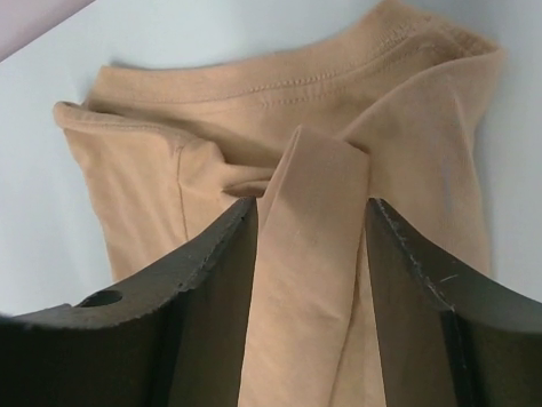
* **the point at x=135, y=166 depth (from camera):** 24.5 cm.
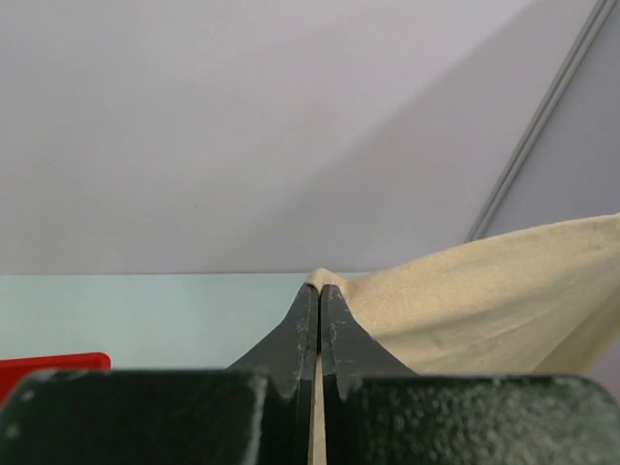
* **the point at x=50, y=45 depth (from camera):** 64.9 cm.
